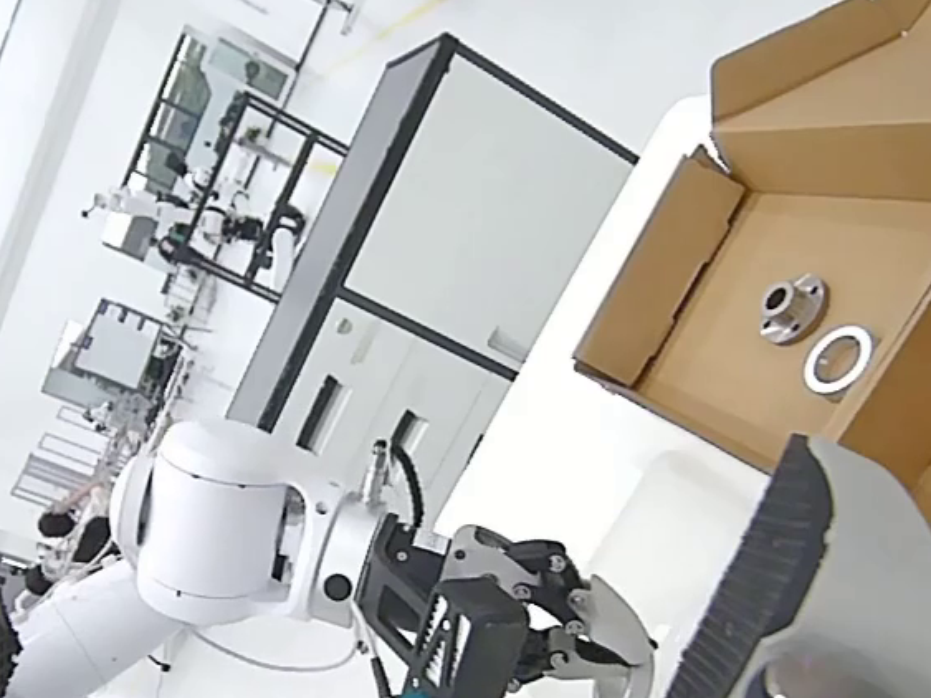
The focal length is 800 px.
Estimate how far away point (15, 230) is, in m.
5.63
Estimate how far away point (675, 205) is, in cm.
70.1
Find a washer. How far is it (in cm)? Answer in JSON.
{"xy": [835, 334], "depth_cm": 52.9}
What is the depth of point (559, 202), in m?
1.17
